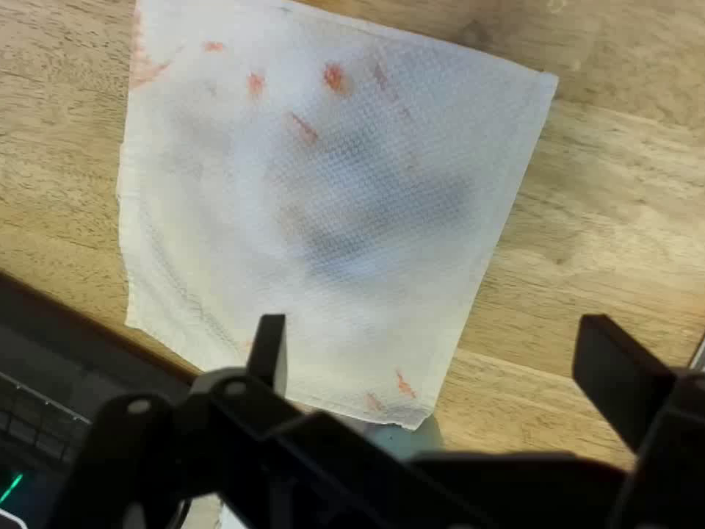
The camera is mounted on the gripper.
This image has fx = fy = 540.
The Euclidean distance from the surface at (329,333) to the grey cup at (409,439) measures 4.2 inches.
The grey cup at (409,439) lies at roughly 17.1 inches from the camera.
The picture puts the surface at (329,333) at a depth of 16.9 inches.
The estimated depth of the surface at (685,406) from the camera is 4.3 inches.
